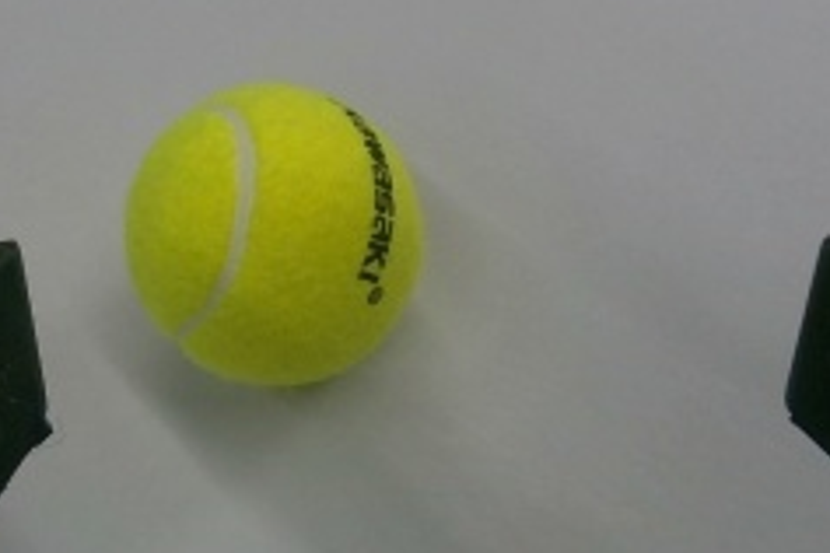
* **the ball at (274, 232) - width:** 62 mm
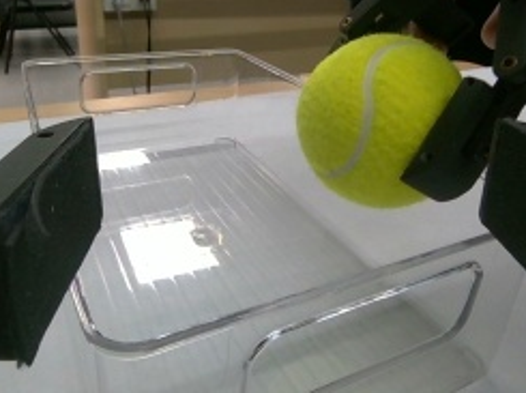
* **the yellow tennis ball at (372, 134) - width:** 47 mm
